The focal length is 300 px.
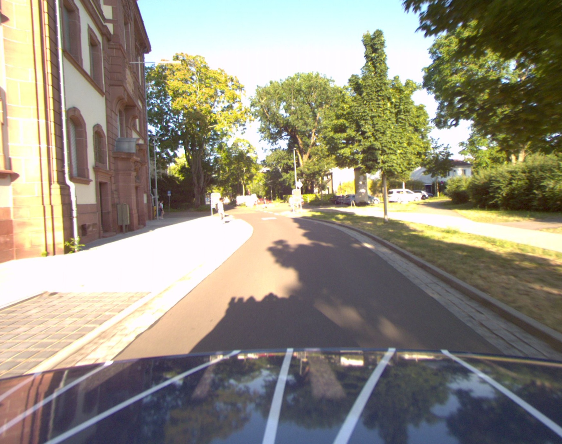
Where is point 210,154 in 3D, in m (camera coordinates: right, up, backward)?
(-13.70, 13.20, -58.31)

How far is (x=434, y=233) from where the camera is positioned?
1079 centimetres

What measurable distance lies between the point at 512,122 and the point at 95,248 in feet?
40.8

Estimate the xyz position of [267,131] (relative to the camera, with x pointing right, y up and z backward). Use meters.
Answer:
(-2.40, 16.46, -53.32)

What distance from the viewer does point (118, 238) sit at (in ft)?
45.9

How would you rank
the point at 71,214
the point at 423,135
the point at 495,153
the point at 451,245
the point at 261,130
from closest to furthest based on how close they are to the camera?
the point at 495,153, the point at 451,245, the point at 71,214, the point at 423,135, the point at 261,130

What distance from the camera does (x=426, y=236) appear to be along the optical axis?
10.3 m

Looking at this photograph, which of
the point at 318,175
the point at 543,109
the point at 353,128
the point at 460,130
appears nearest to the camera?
the point at 543,109

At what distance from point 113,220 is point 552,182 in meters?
19.5

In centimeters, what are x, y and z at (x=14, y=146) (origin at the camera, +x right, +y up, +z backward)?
(-732, 208, -838)

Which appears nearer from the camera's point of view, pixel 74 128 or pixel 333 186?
pixel 74 128

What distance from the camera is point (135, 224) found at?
1651 cm

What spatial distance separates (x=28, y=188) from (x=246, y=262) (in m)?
6.52

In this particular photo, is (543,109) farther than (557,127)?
No

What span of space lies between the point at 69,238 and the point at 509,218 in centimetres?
1701

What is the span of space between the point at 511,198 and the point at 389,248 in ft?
33.0

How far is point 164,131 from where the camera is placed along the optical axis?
49.0 m

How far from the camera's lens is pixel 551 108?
10.2ft

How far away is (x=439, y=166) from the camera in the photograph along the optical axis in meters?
40.2

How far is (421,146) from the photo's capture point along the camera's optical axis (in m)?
20.9

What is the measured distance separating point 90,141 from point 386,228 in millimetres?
13100

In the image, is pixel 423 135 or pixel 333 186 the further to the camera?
pixel 333 186

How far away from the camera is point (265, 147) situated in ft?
195
